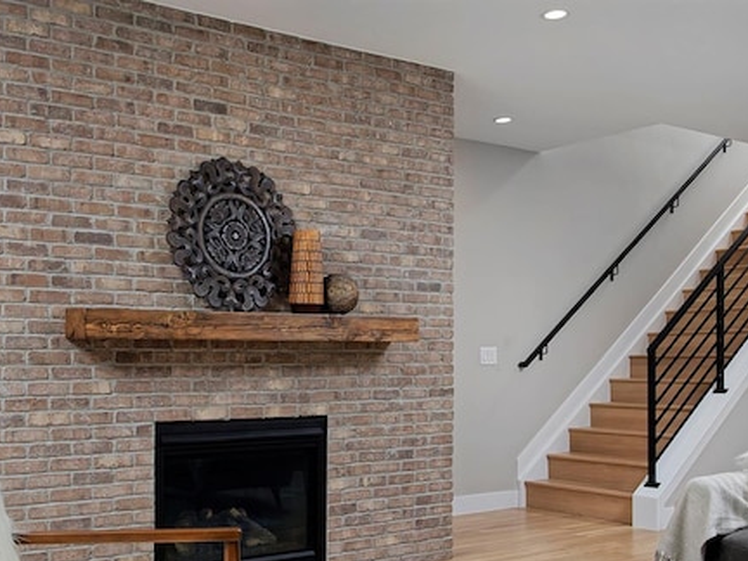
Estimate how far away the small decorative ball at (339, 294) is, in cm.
443.0
